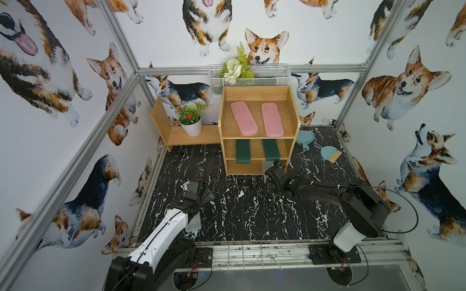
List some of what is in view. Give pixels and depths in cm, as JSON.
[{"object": "red flower plant white pot", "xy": [190, 117], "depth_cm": 99.2}, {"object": "aluminium frame rails", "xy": [333, 249], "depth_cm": 66.5}, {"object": "low wooden corner shelf", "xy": [173, 135], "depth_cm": 111.7}]
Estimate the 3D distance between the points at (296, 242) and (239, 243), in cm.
25.5
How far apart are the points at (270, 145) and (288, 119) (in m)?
0.16
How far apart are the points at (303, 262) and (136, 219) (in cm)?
80.8
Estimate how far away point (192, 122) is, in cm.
99.6
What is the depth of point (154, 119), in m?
0.91
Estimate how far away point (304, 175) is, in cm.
100.9
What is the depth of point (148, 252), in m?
0.44
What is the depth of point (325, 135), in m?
1.20
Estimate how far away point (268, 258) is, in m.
0.76
